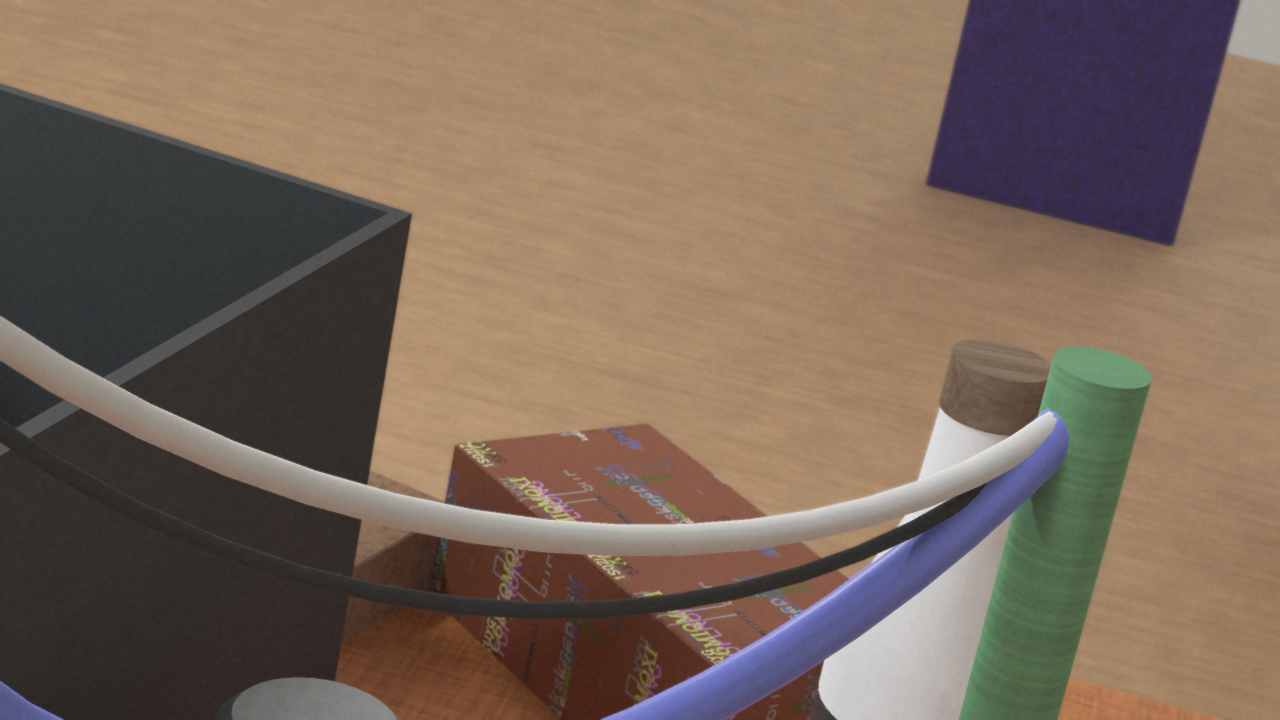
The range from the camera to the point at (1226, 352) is three hundred eighty-six centimetres.
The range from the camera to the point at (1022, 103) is four hundred twenty-one centimetres.
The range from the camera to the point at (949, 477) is fifty-nine centimetres.
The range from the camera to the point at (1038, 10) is four hundred fifteen centimetres.
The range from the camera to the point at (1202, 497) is three hundred thirty-eight centimetres.
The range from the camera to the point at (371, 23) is four hundred fifty-two centimetres.
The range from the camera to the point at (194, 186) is ninety centimetres.
